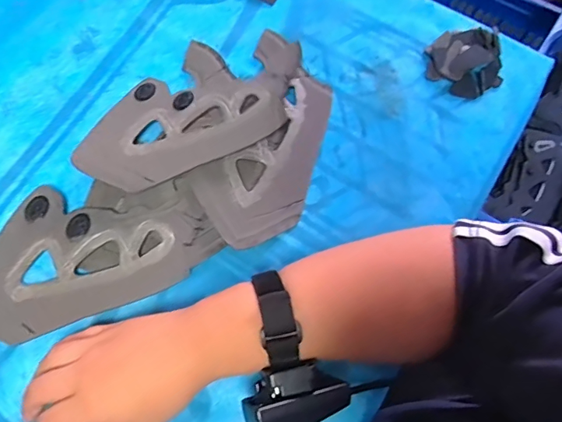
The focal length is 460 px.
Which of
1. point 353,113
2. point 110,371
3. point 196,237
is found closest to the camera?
point 110,371

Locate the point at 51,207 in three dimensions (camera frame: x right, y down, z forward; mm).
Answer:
(-196, -3, 395)

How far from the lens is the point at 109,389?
0.996 ft

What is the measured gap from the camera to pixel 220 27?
47.2cm

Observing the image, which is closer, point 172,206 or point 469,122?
point 172,206

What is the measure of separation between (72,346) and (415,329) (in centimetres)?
24.5

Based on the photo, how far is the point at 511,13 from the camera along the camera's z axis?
104.0 centimetres

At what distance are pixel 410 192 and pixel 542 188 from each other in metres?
0.46

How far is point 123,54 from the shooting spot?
0.46 m

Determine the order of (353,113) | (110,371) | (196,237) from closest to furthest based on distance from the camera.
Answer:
(110,371)
(196,237)
(353,113)

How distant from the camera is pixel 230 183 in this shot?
0.40 meters

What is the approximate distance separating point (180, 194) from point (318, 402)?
0.662ft

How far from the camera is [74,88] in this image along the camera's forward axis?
0.45 m

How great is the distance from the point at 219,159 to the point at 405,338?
208 mm

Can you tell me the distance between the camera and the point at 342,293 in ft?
1.05

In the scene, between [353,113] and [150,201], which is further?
[353,113]

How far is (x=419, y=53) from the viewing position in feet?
1.51

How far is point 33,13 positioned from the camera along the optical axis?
1.574 ft

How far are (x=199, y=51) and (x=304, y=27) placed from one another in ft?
0.36

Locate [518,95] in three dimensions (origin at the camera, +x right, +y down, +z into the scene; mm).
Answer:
(236, -115, 449)

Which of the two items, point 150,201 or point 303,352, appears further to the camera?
point 150,201

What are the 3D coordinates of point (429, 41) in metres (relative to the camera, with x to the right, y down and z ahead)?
(0.152, -0.174, 0.463)
